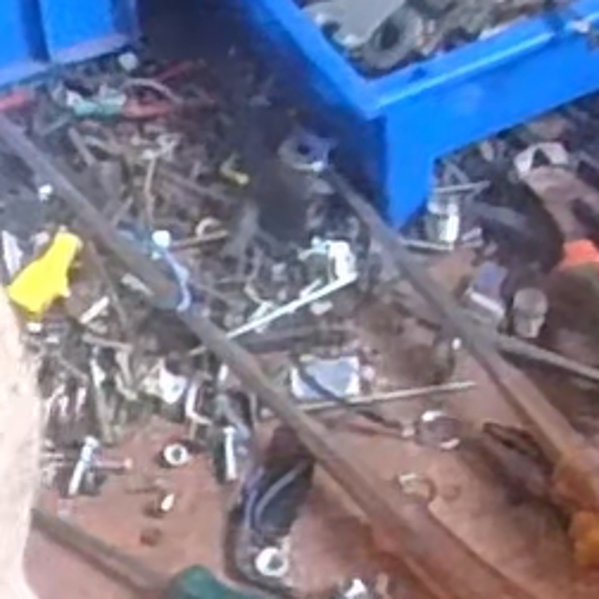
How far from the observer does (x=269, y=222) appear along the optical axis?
0.645 m

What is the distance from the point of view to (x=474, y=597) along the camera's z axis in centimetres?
50.1

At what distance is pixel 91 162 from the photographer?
0.679 metres

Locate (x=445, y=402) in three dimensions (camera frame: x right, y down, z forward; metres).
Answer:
(0.061, 0.043, 0.592)

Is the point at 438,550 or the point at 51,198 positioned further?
the point at 51,198

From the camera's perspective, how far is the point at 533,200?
2.116ft

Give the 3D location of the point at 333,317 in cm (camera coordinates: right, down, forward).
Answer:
(1.5, 0.8, 62.5)

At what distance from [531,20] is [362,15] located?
7.6 centimetres

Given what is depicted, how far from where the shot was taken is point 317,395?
0.592 m

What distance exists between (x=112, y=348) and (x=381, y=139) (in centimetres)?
14.6

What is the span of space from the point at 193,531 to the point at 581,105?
12.21 inches

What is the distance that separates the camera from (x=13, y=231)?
25.61 inches

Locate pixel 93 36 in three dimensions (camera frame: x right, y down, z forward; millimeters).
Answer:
(-104, -133, 735)

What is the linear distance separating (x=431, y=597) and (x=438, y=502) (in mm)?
45

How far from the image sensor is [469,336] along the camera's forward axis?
0.588 m

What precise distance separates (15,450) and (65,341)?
1.173 feet

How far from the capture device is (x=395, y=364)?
0.607m

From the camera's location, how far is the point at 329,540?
1.812ft

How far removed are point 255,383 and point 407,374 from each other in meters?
0.065

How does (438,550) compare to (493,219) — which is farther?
(493,219)
